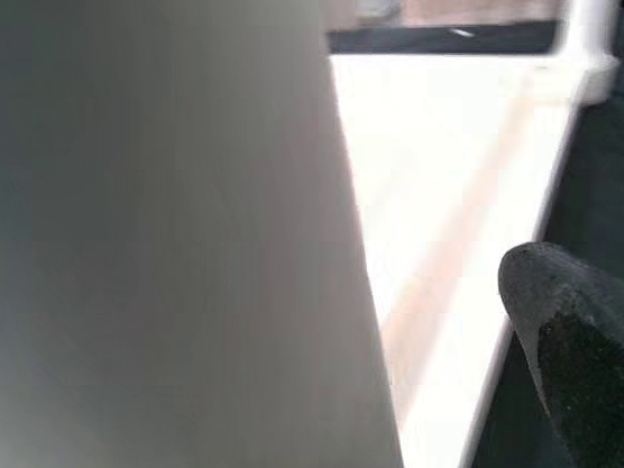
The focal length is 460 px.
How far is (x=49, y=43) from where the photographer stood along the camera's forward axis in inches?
1.54

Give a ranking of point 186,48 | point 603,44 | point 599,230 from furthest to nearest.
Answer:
point 603,44 > point 599,230 > point 186,48

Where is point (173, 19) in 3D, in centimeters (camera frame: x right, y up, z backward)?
(-1.3, 2.0, -4.2)

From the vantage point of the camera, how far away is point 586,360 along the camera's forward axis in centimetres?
6.7

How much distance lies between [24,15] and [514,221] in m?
0.28

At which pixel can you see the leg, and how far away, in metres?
[161,235], 0.050 metres

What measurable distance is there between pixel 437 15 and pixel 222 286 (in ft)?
3.64

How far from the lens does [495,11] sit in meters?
0.94

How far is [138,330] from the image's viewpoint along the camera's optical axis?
0.173 ft

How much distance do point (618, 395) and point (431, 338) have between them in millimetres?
157

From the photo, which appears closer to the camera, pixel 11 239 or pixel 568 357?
pixel 11 239

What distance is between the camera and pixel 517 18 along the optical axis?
925 millimetres

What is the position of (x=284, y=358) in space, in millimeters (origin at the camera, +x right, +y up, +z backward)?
(-4, -17, -61)

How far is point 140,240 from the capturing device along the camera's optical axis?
49mm

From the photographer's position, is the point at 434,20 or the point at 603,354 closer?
the point at 603,354

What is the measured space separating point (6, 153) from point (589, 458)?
8.4cm

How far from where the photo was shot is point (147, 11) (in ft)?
0.13

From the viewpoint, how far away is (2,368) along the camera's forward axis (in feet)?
0.17
